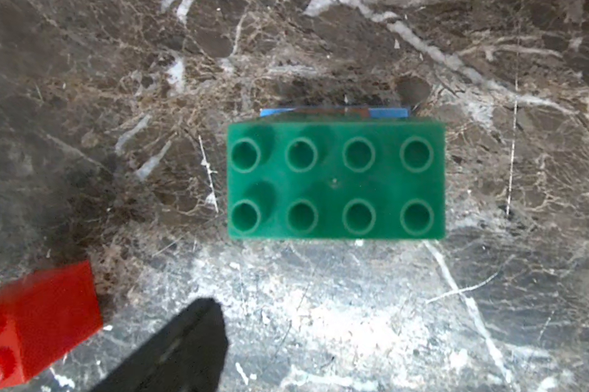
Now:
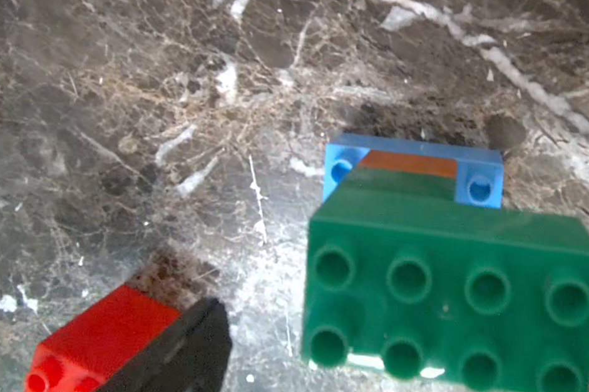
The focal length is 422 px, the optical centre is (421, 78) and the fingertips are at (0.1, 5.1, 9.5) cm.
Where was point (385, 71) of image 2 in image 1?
[310, 50]
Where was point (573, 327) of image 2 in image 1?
[422, 173]
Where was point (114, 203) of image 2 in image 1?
[78, 194]
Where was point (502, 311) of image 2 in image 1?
[369, 168]
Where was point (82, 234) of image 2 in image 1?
[49, 228]
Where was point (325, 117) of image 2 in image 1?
[262, 95]
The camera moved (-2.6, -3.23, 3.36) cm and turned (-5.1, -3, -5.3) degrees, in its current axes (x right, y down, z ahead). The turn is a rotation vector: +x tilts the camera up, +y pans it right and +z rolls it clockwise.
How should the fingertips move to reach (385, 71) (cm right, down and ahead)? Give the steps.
Match in image 1: (310, 50)
Lens distortion: small
Without the rotation = (310, 50) rotated by (5.1, 3, 5.3) degrees = (337, 3)
Disparity in y = 3 - 71 = -68 px
Pixels from centre = 3 - 78 = -75 px
Depth = (focal length · move down - pixels from centre · move ahead) / disparity = (422 · (-3.23) - (-75) · 3.36) / (-68) = (-1363.06 - (-252)) / (-68) = -1111.06 / (-68) = 16.3 cm
Right of the camera = (x - centre x) · depth / focal length = (385 - 421) · 16.3 / 422 = -1.4 cm
Down from the camera = (y - centre y) · depth / focal length = (71 - 78) · 16.3 / 422 = -0.3 cm
From the fingertips = (right, down, depth) - fingertips = (-1.4, -0.3, 16.3) - (0.1, 5.1, 9.5) = (-1.5, -5.4, 6.8) cm
Would closing now pinch that exact spot? no
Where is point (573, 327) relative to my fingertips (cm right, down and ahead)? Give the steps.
Match in image 1: (422, 173)
Lens distortion: small
Without the rotation = (422, 173) rotated by (5.1, 3, 5.3) degrees = (437, 135)
Disparity in y = 135 - 327 = -192 px
Pixels from centre = 135 - 78 = 57 px
Depth = (focal length · move down - pixels from centre · move ahead) / disparity = (422 · (-3.23) - 57 · 3.36) / (-192) = (-1363.06 - 191.52) / (-192) = -1554.58 / (-192) = 8.1 cm
Right of the camera ≈ 2.9 cm
Down from the camera ≈ 4.5 cm
From the fingertips = (right, down, depth) - fingertips = (2.9, 4.5, 8.1) - (0.1, 5.1, 9.5) = (2.8, -0.6, -1.4) cm
Would closing now pinch that exact spot? maybe
